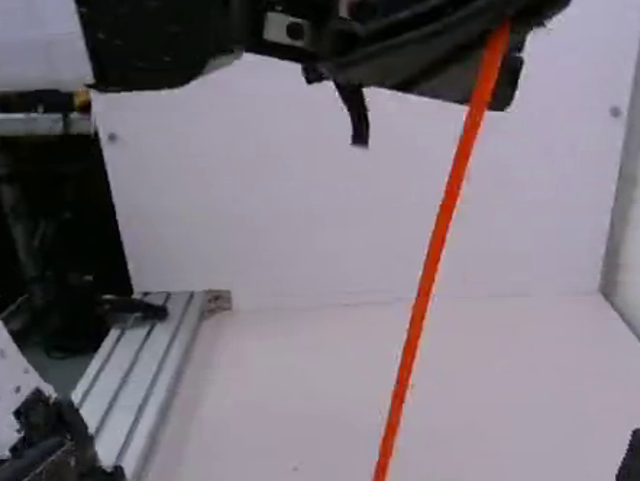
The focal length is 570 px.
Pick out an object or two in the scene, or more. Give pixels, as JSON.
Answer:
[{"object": "tie", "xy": [424, 293]}]

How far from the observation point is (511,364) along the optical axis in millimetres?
776

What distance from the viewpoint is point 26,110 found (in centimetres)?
172.4

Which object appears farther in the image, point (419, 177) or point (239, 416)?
point (419, 177)

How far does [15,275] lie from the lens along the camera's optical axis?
84.42 inches

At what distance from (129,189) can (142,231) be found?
0.070 m

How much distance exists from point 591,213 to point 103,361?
2.481ft

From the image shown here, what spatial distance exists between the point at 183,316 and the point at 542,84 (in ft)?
2.055

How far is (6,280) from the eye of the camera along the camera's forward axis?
84.59 inches

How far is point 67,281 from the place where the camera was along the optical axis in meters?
2.044

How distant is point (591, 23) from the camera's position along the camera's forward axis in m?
0.756

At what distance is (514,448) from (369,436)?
0.168 metres

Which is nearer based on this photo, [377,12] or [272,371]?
[377,12]

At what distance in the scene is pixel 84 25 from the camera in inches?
10.44

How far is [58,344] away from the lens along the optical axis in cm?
204.2

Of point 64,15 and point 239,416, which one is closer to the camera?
point 64,15

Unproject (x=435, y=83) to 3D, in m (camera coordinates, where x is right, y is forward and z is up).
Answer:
(0.035, 0.170, 0.047)

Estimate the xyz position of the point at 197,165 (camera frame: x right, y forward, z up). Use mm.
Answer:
(-179, 849, 109)
